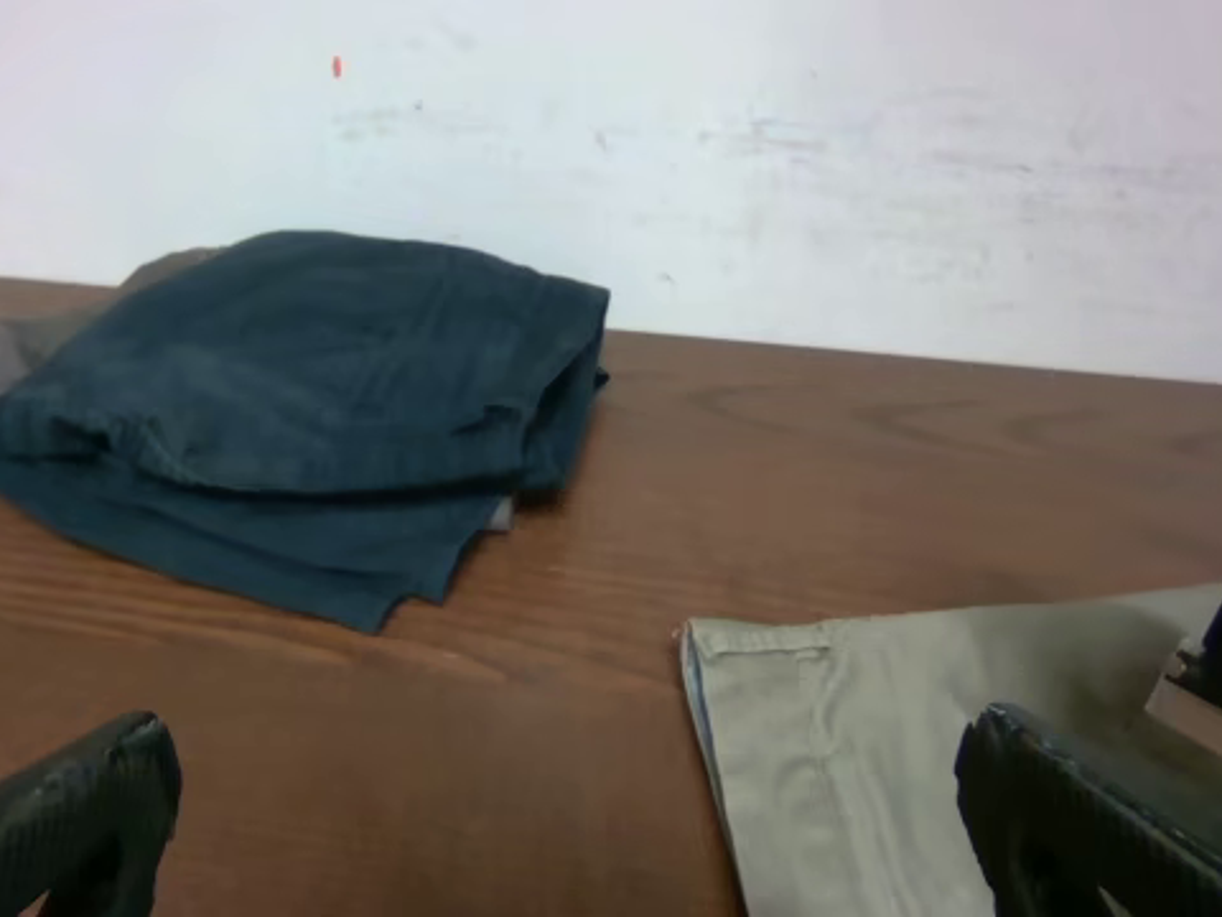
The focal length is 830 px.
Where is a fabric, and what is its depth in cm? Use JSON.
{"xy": [291, 421], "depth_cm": 39.0}
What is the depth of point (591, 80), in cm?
53.3
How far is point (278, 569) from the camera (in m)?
0.356
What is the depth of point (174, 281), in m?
0.470
